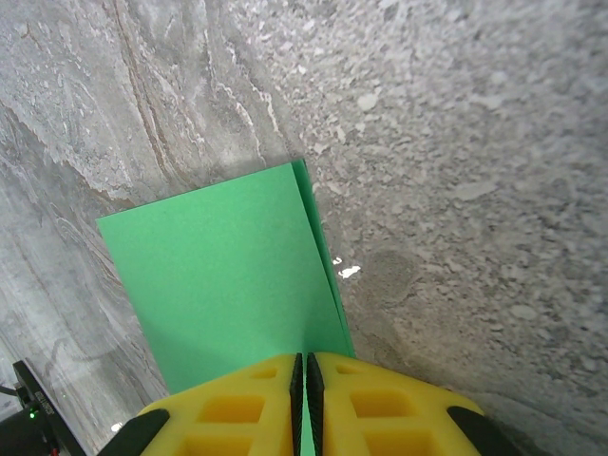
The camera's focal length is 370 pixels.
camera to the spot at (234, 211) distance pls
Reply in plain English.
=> Looking through the camera, the spot at (234, 211) is about 9.0 centimetres away.
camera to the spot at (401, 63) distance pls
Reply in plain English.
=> Looking through the camera, the spot at (401, 63) is about 5.8 centimetres away.
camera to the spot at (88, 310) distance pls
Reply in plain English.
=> Looking through the camera, the spot at (88, 310) is about 21.1 centimetres away.
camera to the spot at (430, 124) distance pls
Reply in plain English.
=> Looking through the camera, the spot at (430, 124) is about 5.8 centimetres away.
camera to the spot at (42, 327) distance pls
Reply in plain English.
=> Looking through the camera, the spot at (42, 327) is about 31.8 centimetres away.
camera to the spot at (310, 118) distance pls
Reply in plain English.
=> Looking through the camera, the spot at (310, 118) is about 7.2 centimetres away.
